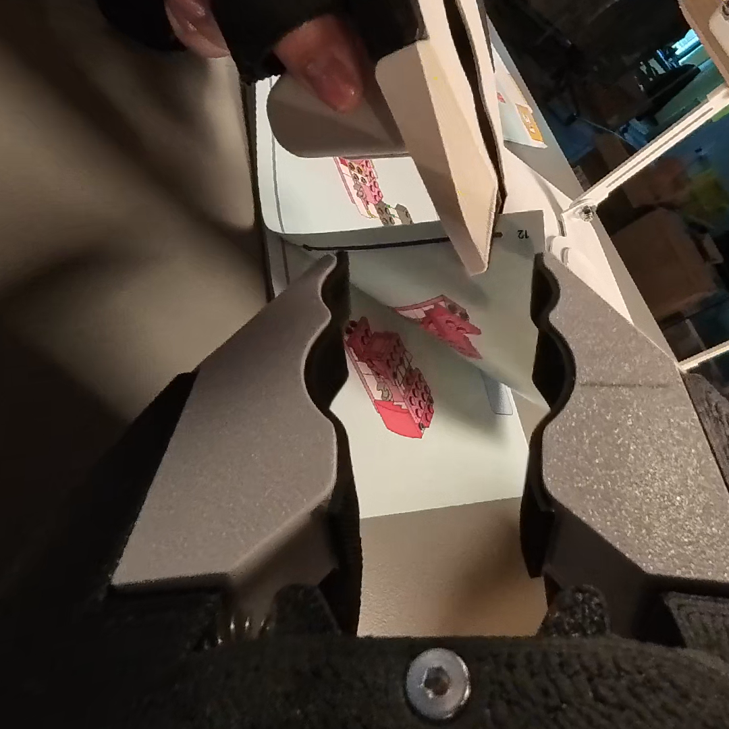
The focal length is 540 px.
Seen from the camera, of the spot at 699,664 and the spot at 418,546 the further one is the spot at 418,546.
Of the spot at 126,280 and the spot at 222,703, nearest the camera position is the spot at 222,703.
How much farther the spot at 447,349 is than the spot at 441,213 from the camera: 91 millimeters.
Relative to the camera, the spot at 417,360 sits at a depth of 217 millimeters.
